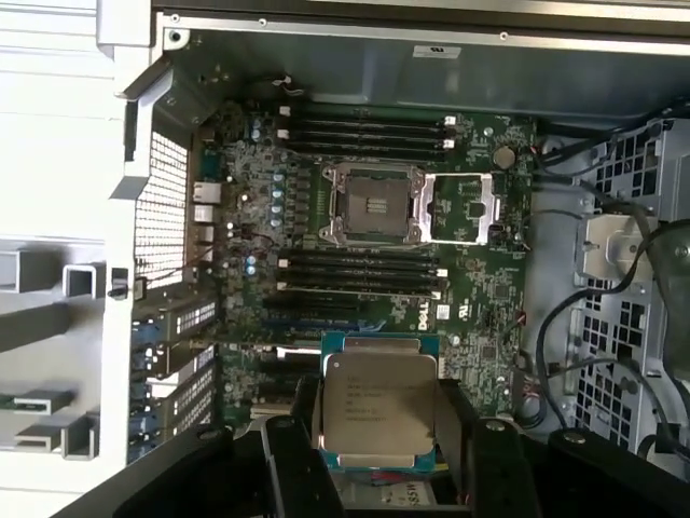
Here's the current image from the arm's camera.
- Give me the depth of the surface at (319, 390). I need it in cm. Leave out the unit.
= 15.3
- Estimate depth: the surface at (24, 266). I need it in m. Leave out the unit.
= 0.384
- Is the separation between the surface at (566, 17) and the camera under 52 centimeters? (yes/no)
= Yes.
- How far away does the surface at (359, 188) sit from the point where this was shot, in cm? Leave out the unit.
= 39.2
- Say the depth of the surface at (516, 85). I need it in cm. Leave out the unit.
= 32.1
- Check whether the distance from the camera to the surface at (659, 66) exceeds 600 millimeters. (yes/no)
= No.
